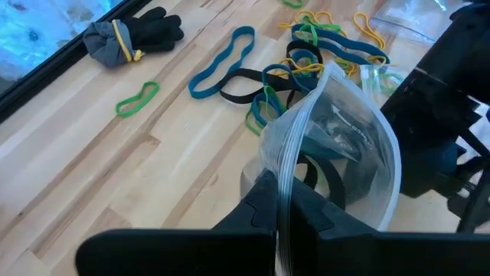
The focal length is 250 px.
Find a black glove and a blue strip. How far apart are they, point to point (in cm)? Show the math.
Black glove: pixel (155, 31), depth ≈ 39.6 cm
Blue strip: pixel (246, 30), depth ≈ 42.3 cm
Difference across the image ≈ 14.6 cm
Depth difference = 42.3 - 39.6 = 2.7 cm
Total distance = sqrt(difference across the image^2 + depth difference^2) = sqrt(14.6^2 + 2.7^2) = 14.8 cm
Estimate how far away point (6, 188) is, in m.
0.315
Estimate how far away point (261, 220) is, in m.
0.063
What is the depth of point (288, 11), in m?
0.450
